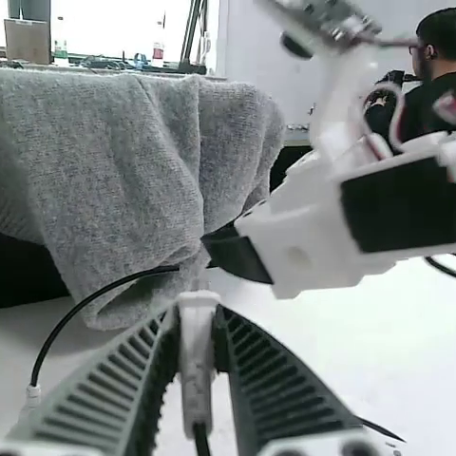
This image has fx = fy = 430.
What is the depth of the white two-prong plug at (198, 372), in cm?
12.0
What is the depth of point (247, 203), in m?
0.533
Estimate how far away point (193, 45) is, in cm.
220.7
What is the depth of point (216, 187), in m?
0.434
